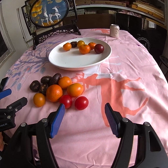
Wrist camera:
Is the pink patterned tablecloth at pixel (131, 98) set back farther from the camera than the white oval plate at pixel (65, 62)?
No.
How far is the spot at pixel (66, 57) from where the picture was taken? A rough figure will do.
13 inches.
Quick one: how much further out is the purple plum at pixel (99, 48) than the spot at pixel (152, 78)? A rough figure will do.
3 inches.
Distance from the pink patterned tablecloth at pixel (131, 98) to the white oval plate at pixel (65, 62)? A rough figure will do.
10 inches.
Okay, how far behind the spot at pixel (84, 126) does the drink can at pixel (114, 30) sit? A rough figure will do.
10 inches.
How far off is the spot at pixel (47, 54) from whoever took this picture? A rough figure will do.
15 inches.
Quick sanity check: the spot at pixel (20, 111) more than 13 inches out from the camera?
No.
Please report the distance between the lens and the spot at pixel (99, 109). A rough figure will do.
7 inches.
